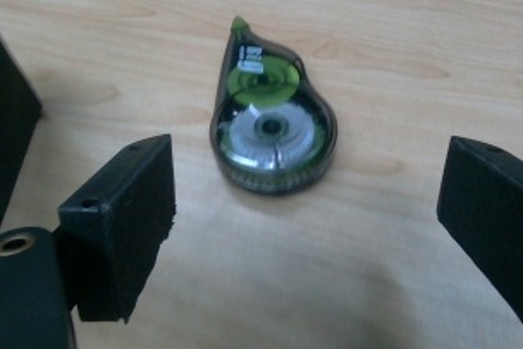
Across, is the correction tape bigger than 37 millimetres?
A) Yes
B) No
A
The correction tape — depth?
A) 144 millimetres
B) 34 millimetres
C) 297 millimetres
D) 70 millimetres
A
